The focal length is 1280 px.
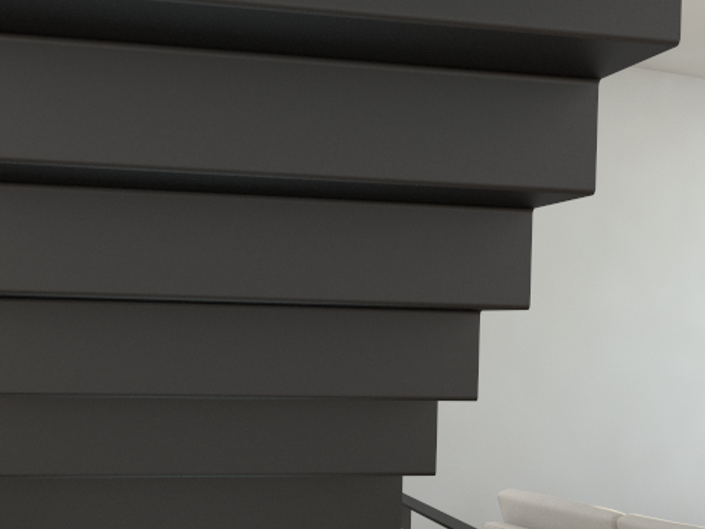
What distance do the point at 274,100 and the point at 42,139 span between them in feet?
1.03

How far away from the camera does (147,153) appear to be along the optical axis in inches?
67.7

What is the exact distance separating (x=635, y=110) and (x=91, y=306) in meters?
4.49

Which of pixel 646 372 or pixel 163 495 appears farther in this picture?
pixel 646 372

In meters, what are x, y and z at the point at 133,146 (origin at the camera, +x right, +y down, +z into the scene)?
(-0.29, -0.16, 1.72)

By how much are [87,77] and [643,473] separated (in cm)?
498

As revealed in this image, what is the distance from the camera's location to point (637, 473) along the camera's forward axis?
20.2 feet

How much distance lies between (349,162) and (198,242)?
32 centimetres

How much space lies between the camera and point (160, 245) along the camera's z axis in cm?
196

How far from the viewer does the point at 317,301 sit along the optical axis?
6.63 ft

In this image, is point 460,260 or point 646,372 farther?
point 646,372

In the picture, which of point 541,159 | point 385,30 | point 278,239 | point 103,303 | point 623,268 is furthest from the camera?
point 623,268

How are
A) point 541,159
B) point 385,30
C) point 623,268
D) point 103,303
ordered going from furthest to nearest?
point 623,268 > point 103,303 > point 541,159 > point 385,30

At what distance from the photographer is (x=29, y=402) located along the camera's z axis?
7.81 ft

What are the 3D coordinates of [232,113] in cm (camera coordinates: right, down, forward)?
(-16, -20, 175)

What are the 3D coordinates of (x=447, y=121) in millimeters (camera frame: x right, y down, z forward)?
(134, -200, 1821)

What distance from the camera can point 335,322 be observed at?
2.27 m

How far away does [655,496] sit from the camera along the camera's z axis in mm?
6213

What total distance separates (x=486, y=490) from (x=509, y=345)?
67 cm

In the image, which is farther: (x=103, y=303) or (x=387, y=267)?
(x=103, y=303)

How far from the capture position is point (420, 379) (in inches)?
90.8

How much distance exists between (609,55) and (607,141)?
4.50m

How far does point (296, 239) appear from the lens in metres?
2.01
